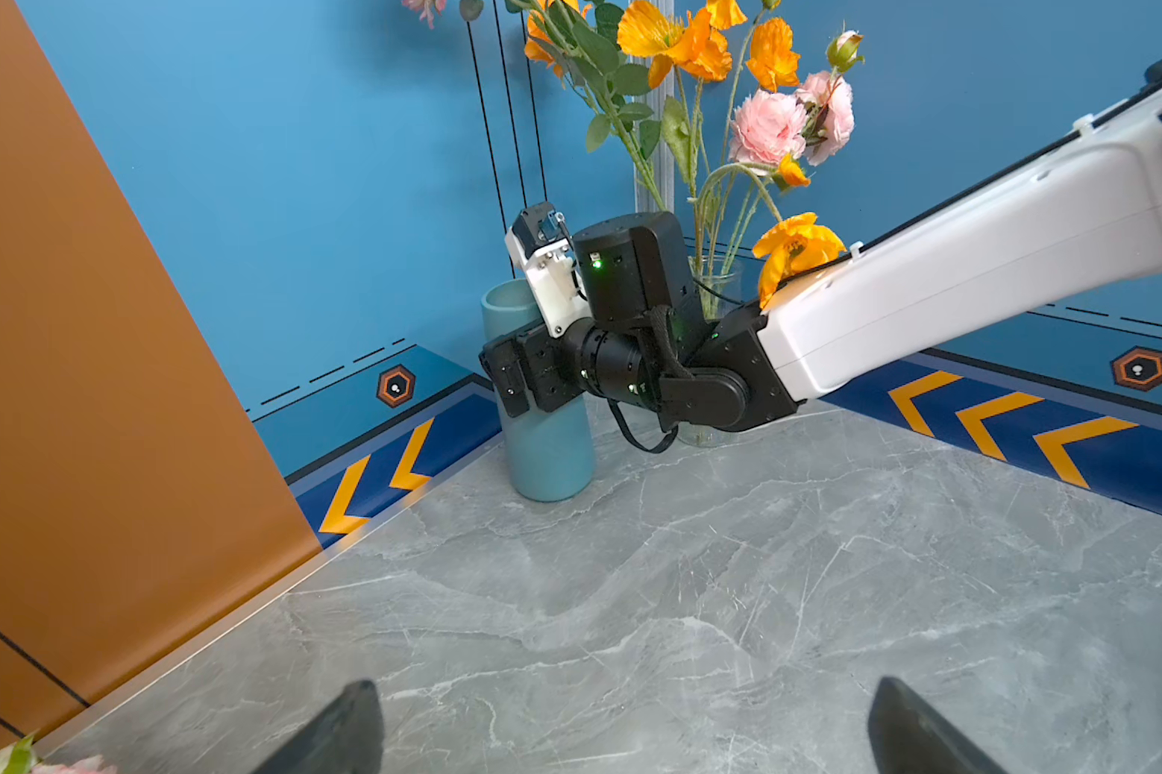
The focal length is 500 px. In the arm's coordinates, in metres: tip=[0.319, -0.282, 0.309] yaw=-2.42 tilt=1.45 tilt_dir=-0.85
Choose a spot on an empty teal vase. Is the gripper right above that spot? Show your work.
Empty teal vase: pixel (549, 462)
Where the gripper would land: below the image
Error right in the image ~ -0.084 m
Error up in the image ~ 0.355 m
Image right, in the arm's axes = (cos(yaw), sin(yaw)) = (cos(-2.42), sin(-2.42)) = (-0.751, -0.661)
Image up, in the arm's axes = (-sin(yaw), cos(yaw)) = (0.661, -0.751)
Move = error right * image right + error up * image up = -0.084 * (-0.751, -0.661) + 0.355 * (0.661, -0.751) = (0.298, -0.211) m
New position = tip + move = (0.319, -0.282) + (0.298, -0.211) = (0.617, -0.493) m
Distance to move = sqrt(0.298**2 + (-0.211)**2) = 0.365 m
Lined up (within 0.02 m)? 0.365 >= 0.02, so no
